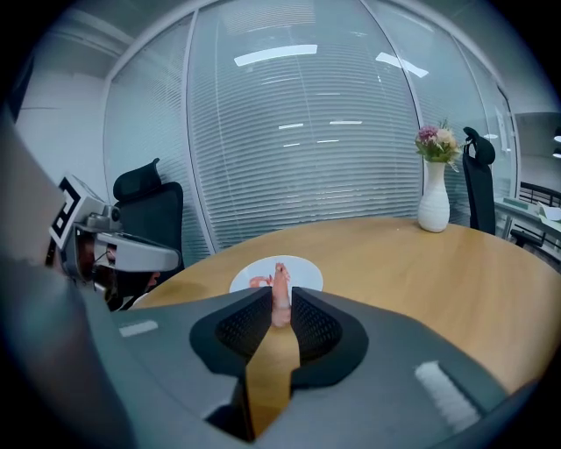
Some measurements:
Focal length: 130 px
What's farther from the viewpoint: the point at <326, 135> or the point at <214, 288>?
the point at <326, 135>
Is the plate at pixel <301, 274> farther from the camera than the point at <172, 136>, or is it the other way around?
the point at <172, 136>
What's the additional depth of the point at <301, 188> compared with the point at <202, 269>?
9.3in
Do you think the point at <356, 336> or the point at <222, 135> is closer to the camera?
the point at <356, 336>
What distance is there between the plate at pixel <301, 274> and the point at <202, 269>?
9.1in
